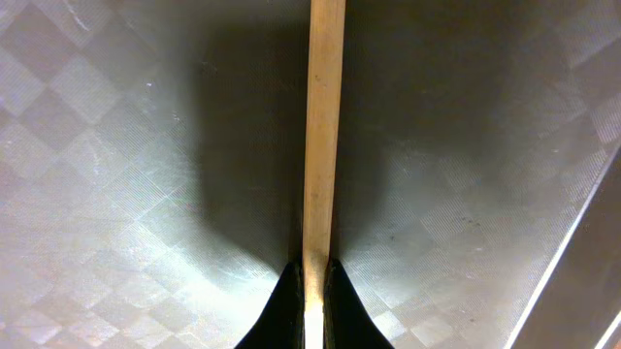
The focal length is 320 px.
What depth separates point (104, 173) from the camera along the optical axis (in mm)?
83

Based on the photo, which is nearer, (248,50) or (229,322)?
(248,50)

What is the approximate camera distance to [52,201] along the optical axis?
8.6cm

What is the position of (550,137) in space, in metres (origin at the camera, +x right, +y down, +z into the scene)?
(0.065, -0.010, 0.083)

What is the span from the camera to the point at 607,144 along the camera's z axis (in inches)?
3.31

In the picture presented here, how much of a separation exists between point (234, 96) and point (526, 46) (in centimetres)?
7.1

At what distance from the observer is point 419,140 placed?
0.082m

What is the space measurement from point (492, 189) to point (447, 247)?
22 mm

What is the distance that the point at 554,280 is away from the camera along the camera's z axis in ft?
0.332

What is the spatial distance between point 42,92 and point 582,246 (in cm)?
15.6

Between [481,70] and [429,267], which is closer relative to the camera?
[481,70]

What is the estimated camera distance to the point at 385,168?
0.279 ft

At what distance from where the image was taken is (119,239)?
0.300ft

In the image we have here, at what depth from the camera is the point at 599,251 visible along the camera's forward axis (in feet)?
0.315

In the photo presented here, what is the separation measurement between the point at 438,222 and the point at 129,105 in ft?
0.292

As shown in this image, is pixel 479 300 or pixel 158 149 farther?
pixel 479 300

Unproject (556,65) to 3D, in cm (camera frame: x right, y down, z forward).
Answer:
(6.1, -2.6, 7.6)
